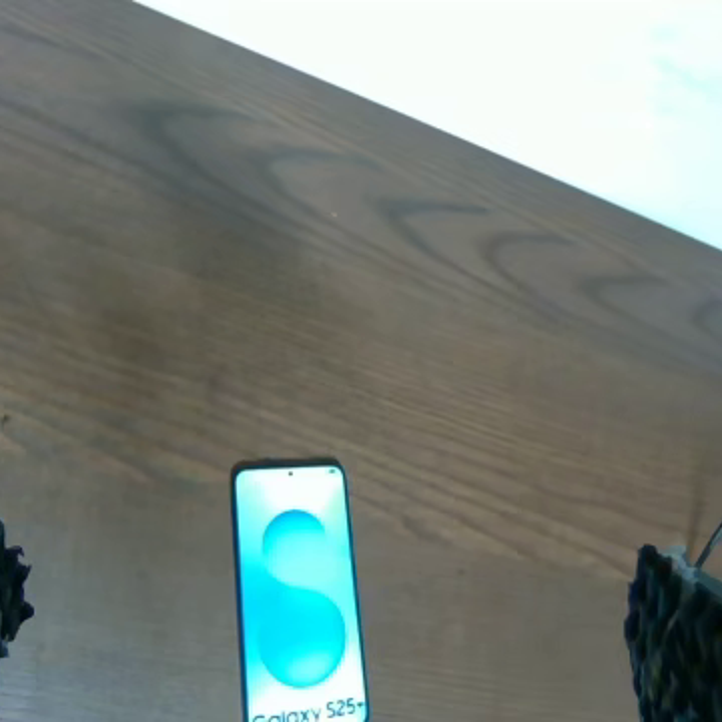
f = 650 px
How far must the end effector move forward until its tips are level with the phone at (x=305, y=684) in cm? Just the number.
18.7
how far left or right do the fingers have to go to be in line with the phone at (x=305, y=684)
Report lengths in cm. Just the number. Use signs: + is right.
-1.4
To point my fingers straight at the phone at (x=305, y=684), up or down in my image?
down
